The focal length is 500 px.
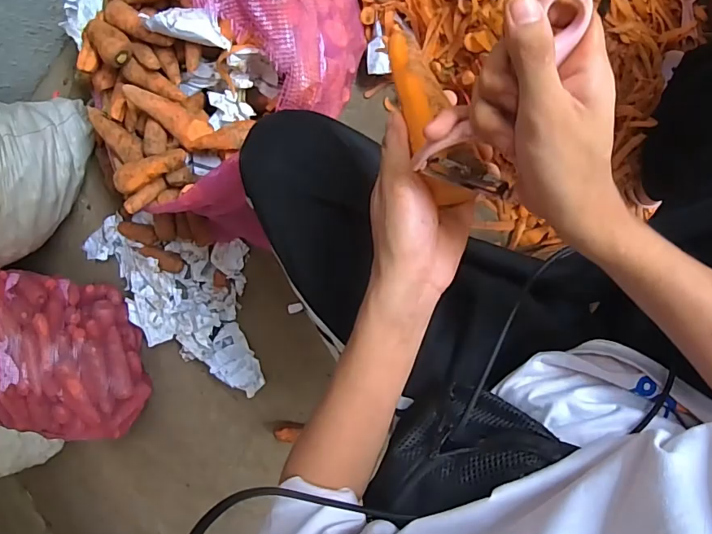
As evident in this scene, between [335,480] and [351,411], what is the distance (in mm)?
62

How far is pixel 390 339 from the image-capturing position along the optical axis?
0.33m

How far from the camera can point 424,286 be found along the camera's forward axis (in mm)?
321

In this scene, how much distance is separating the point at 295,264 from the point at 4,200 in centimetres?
75.1

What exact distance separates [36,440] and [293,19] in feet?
4.27

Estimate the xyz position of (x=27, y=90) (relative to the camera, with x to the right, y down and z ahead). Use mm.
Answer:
(-923, -433, 1096)

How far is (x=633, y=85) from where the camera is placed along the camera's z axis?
568 mm

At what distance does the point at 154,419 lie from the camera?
117.2 cm

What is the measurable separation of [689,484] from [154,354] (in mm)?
1105

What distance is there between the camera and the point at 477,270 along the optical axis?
409 millimetres

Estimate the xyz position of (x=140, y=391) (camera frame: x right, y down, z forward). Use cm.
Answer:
(-48.5, 28.8, 102.8)

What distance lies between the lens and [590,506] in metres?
0.25

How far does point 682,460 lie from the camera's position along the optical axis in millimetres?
227

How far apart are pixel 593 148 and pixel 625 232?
0.05 metres

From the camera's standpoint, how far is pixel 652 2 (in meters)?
0.57

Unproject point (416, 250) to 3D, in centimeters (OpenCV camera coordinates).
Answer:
(3.7, -1.0, 30.9)

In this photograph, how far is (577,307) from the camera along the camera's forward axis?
17.45 inches

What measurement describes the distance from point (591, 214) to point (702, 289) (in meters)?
0.09
